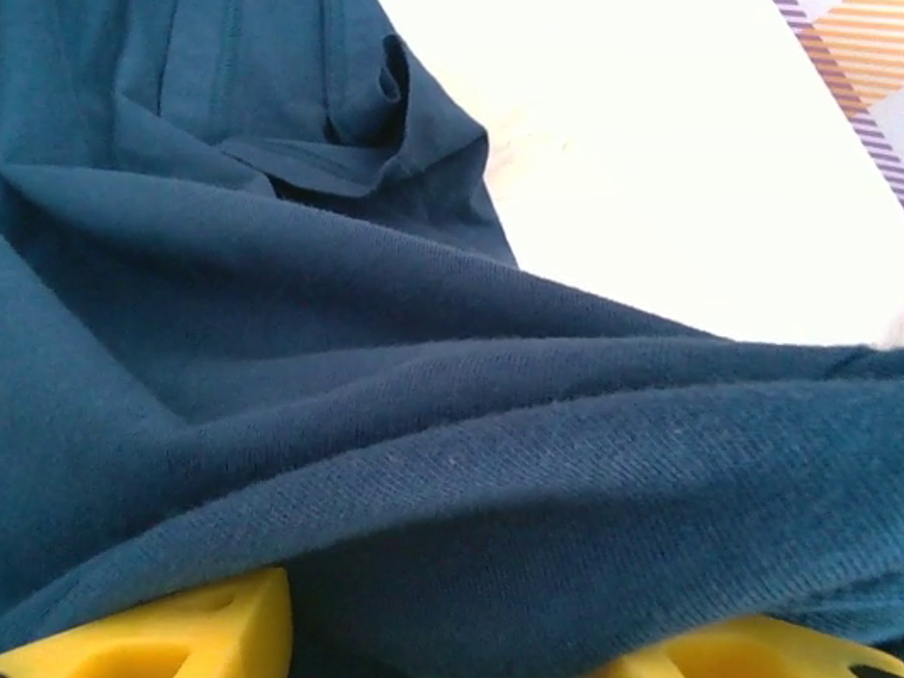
**Question:** Image question: is the sleeve hem at (371,119) up or down from the t-shirt at (447,502)?
**Answer:** Up.

**Question:** Relative to the t-shirt at (447,502), is the sleeve hem at (371,119) closer to or farther from the camera?
**Answer:** Farther.

**Question:** Looking at the image, is the sleeve hem at (371,119) to the left or to the right of the gripper's fingertips?
**Answer:** Left.

